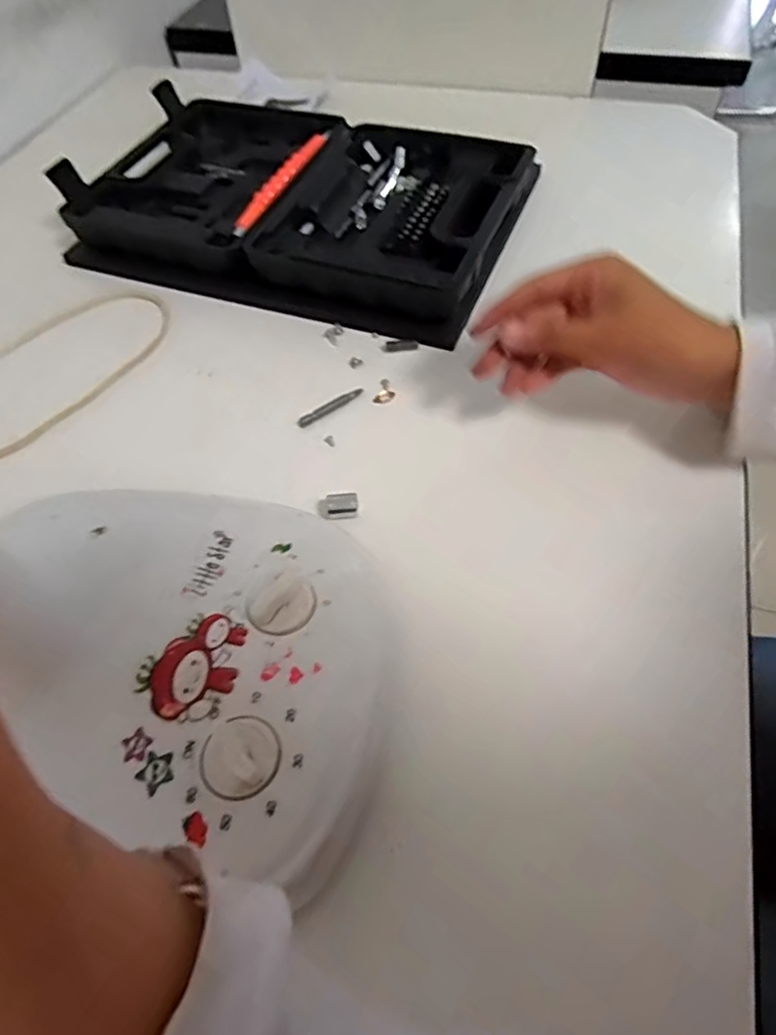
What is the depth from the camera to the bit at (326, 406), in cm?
39.9
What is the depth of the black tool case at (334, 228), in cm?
50.3
